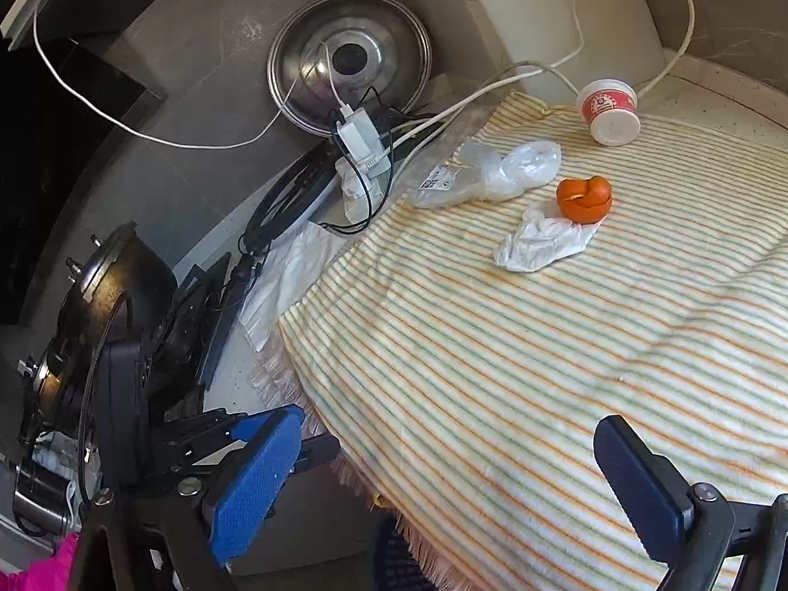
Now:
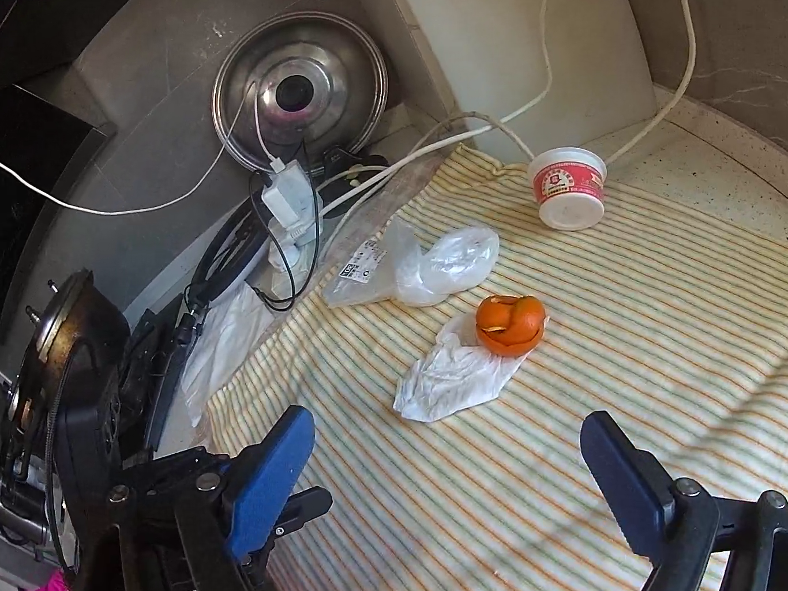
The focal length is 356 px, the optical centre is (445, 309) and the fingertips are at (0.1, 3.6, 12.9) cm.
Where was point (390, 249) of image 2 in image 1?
[469, 161]
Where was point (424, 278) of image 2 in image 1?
[507, 172]
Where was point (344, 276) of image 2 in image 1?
[424, 188]
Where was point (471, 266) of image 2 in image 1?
[543, 165]
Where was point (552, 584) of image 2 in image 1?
[673, 378]
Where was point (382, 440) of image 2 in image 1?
[484, 298]
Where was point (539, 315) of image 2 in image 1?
[607, 187]
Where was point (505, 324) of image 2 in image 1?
[584, 192]
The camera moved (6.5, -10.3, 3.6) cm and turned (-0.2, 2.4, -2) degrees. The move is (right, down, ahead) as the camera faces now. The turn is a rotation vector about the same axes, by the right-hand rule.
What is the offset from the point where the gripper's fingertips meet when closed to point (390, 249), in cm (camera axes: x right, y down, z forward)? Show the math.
Match in image 1: (469, 161)
Lens distortion: too large to triangulate
Depth ≈ 31.5 cm
Right of the camera ≈ -5.0 cm
Down from the camera ≈ -5.4 cm
From the fingertips = (right, down, depth) - fingertips = (-5.0, -5.4, 31.5) - (0.1, 3.6, 12.9) = (-5.1, -9.0, 18.6) cm
Is that point where the fingertips would close? no
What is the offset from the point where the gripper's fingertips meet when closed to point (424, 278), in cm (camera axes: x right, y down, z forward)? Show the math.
Match in image 1: (507, 172)
Lens distortion: too large to triangulate
Depth ≈ 28.0 cm
Right of the camera = (x - centre x) × depth / focal length = (424 - 445) × 28.0 / 356 = -1.7 cm
Down from the camera = (y - centre y) × depth / focal length = (278 - 309) × 28.0 / 356 = -2.4 cm
From the fingertips = (right, down, depth) - fingertips = (-1.7, -2.4, 28.0) - (0.1, 3.6, 12.9) = (-1.8, -6.0, 15.1) cm
Is that point where the fingertips would close? no
